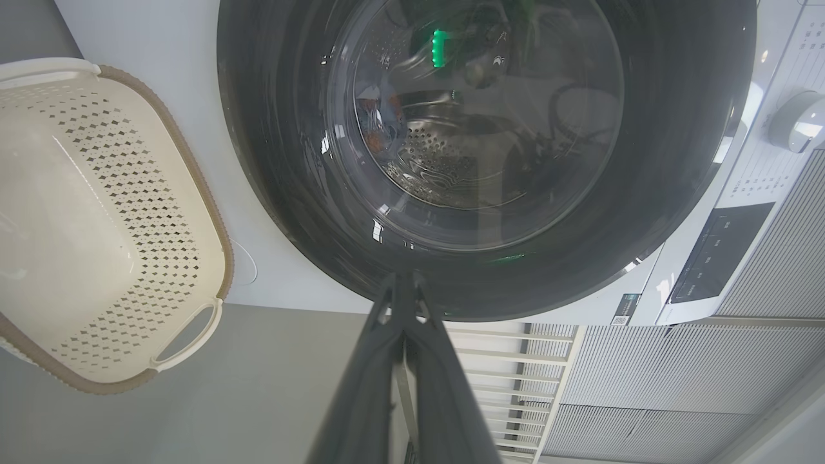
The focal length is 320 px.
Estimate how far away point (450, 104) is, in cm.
34.9
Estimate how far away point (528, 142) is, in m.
0.35
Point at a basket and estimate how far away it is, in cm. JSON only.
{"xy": [116, 250], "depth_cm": 39.2}
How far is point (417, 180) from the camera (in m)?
0.40
